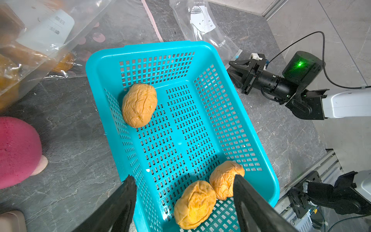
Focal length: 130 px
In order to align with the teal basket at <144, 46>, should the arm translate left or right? left
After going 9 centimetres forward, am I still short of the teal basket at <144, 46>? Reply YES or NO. YES
